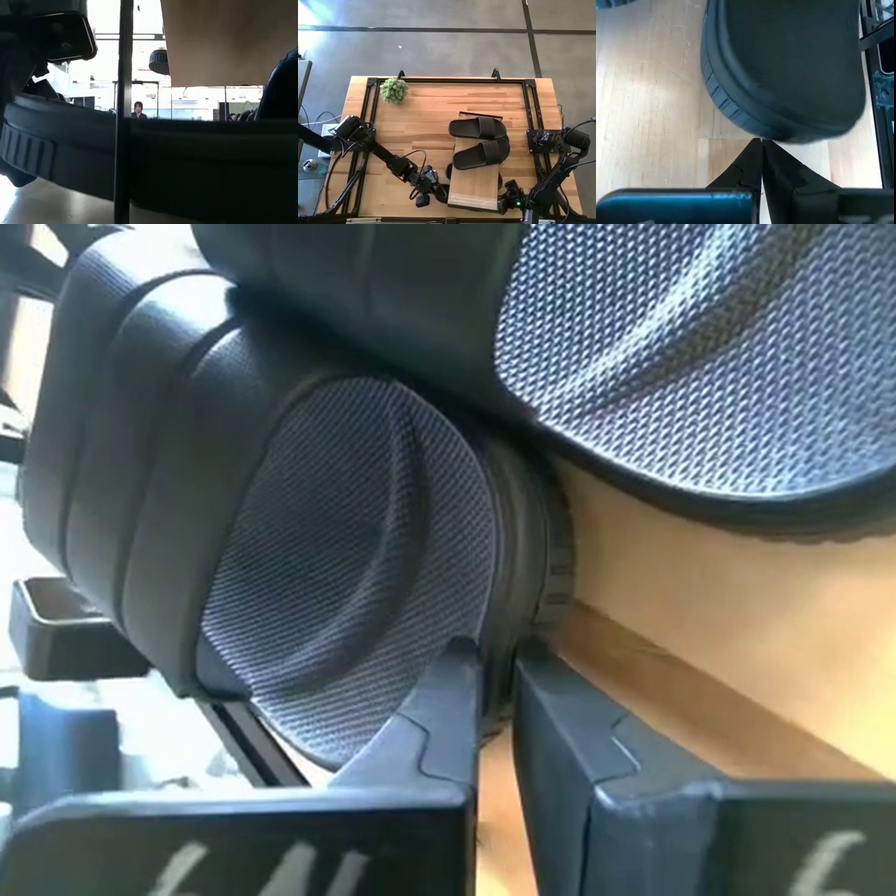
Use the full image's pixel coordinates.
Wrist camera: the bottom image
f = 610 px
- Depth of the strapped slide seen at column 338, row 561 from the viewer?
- approx. 13 centimeters
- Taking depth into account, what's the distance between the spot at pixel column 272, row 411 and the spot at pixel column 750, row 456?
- approx. 8 centimeters
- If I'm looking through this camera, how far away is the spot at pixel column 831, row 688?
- approx. 10 centimeters
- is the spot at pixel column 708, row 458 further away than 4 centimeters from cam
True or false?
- true
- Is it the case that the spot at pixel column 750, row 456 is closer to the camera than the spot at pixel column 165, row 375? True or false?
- true
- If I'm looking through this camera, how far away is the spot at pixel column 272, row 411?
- approx. 11 centimeters
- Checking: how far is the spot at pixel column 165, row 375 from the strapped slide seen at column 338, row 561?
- approx. 5 centimeters
